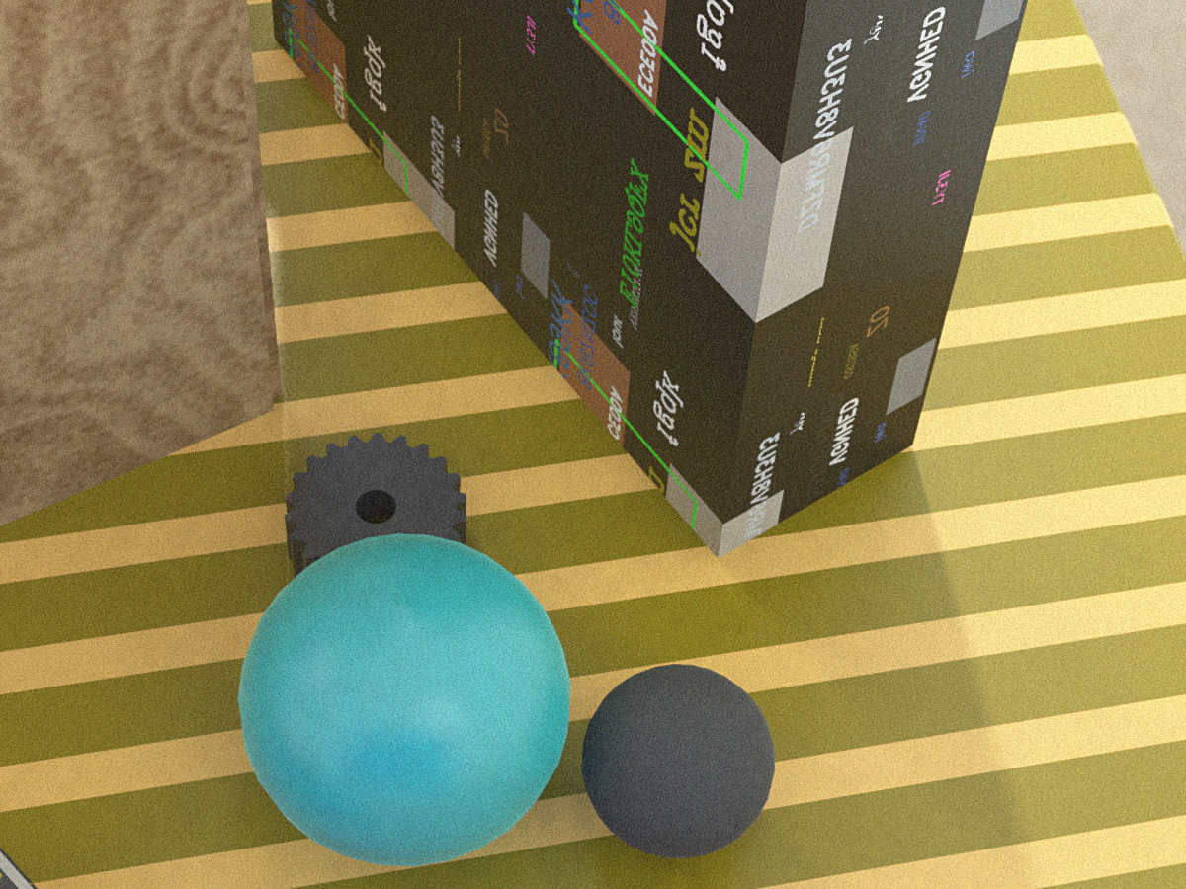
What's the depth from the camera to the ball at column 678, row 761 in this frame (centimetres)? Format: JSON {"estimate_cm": 50}
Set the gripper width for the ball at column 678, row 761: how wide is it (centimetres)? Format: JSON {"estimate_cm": 4}
